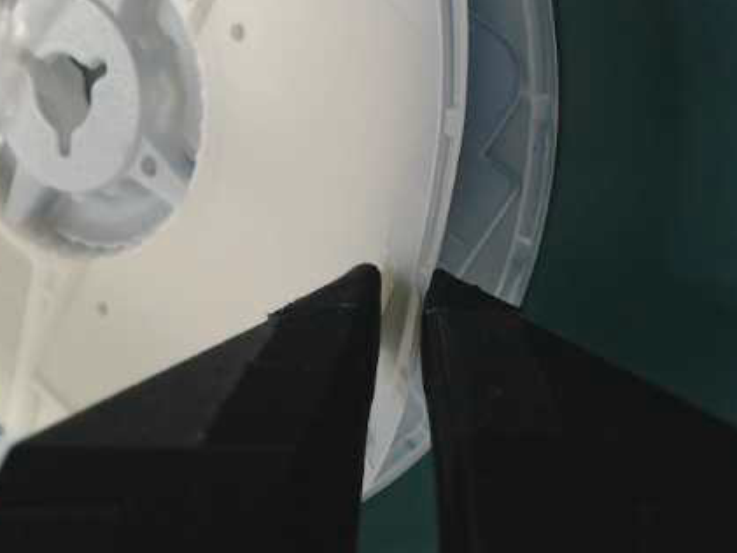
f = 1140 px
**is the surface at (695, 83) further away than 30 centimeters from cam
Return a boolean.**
False

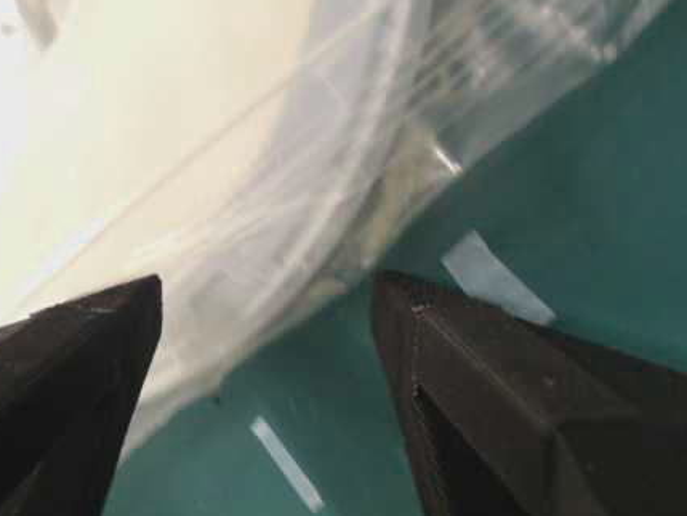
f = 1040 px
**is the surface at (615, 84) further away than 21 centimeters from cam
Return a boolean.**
False

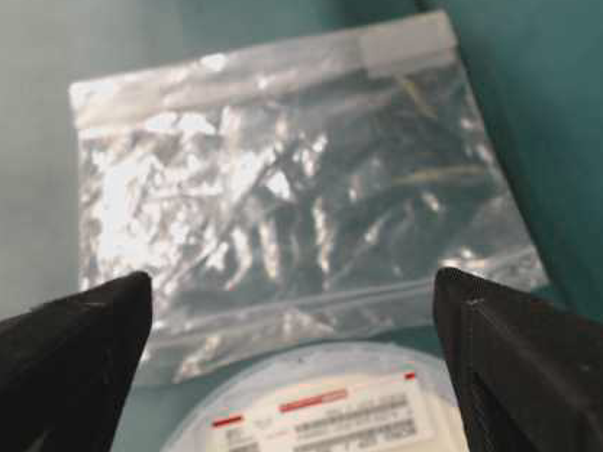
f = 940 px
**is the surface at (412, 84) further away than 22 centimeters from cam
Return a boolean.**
True

